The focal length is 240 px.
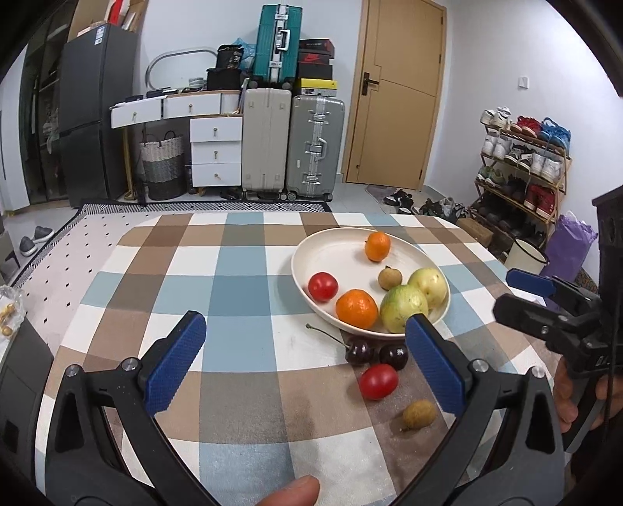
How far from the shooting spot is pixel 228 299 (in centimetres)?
30.5

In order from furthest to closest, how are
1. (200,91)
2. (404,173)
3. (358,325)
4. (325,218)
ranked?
1. (404,173)
2. (200,91)
3. (325,218)
4. (358,325)

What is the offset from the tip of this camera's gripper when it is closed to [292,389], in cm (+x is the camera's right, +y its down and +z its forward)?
(-1.2, 11.0, 7.8)

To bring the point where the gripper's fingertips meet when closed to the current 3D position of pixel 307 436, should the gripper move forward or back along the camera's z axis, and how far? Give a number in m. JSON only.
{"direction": "forward", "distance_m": 0.035}

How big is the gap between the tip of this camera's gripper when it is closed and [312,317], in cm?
17.5

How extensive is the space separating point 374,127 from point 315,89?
0.913 m

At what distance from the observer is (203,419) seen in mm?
164

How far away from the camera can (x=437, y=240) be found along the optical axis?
1.672 ft

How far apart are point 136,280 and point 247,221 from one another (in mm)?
259

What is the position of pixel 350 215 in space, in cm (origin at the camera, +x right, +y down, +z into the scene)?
(10.9, -6.8, 56.2)

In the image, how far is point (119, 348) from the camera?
20.1cm

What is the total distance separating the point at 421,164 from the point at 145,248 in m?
2.915

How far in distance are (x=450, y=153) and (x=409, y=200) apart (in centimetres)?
93.5

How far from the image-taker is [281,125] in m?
1.609

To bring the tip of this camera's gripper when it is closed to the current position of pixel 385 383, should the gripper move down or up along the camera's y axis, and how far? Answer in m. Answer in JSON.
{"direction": "down", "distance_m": 0.097}

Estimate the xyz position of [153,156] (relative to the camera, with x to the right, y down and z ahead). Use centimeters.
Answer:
(-125.3, -73.1, 160.3)

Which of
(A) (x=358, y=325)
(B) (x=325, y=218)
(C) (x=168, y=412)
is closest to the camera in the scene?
(C) (x=168, y=412)

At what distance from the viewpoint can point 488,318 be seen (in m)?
0.299

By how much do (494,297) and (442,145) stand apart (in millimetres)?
2678

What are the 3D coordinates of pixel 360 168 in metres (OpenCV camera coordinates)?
(0.609, -0.829, 2.488)

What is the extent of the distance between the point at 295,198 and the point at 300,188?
106 millimetres

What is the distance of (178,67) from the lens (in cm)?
156.5

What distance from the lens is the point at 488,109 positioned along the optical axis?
59.81 inches

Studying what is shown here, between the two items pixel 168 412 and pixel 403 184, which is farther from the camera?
pixel 403 184

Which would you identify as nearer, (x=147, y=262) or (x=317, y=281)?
(x=317, y=281)

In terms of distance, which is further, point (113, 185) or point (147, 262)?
point (113, 185)

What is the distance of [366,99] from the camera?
6.793 ft
